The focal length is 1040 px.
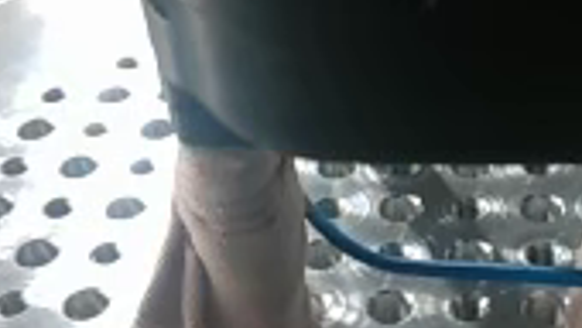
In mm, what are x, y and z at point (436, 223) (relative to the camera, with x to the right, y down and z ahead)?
(29, 12, 203)

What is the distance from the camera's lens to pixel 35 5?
0.973ft

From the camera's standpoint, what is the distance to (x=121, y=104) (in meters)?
0.252

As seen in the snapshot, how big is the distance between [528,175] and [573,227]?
17 millimetres

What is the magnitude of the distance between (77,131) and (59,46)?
4.1 centimetres

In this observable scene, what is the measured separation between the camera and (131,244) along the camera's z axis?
0.689 ft

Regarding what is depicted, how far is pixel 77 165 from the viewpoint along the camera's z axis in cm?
23.4

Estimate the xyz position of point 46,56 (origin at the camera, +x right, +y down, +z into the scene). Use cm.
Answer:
(-6.1, -2.7, 27.4)

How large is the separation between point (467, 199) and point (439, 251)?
1.6 cm

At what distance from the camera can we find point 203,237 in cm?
13.6

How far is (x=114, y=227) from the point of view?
215 mm

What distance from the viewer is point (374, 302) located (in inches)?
7.40

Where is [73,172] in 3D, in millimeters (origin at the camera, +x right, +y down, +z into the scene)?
(-47, 2, 232)

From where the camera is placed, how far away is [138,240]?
21.1 centimetres

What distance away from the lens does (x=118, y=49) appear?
27.2 cm
